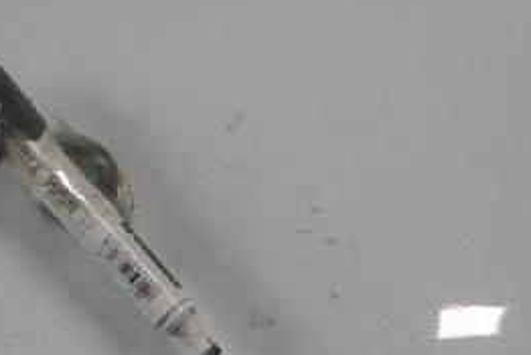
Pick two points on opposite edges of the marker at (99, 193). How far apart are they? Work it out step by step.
Physical size ~ 2.7 cm
Opposite edges: (64, 228), (121, 172)
Apparent size = sqrt((121 - 64)**2 + (228 - 172)**2) = 80 px
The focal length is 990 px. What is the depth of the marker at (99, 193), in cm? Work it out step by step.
Depth = focal length * physical size / apparent size = 990 * 2.7 / 80 = 33.4 cm
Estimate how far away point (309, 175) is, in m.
0.336
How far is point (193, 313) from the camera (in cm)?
31.9
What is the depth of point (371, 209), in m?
0.334
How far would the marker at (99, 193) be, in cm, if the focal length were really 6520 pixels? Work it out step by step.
Depth = focal length * physical size / apparent size = 6520 * 2.7 / 80 = 220.1 cm
